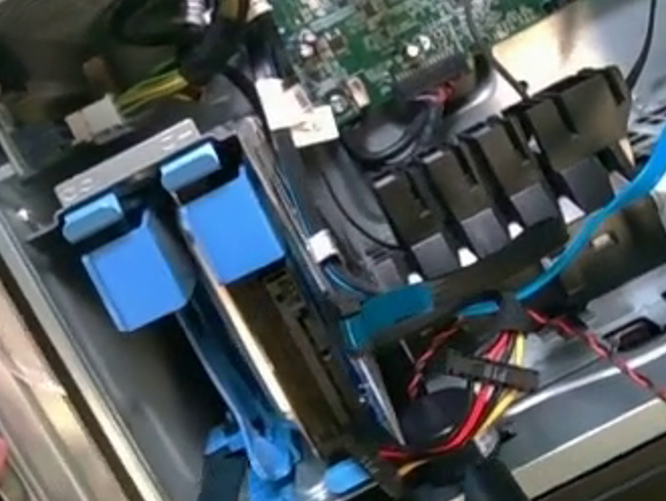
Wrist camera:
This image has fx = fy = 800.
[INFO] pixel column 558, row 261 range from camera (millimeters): 274
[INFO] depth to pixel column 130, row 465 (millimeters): 229
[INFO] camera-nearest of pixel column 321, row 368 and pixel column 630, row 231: pixel column 321, row 368
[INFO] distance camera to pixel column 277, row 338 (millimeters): 246
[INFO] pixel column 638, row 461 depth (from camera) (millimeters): 240
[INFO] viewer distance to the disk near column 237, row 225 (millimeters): 231
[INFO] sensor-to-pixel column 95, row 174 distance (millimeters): 225
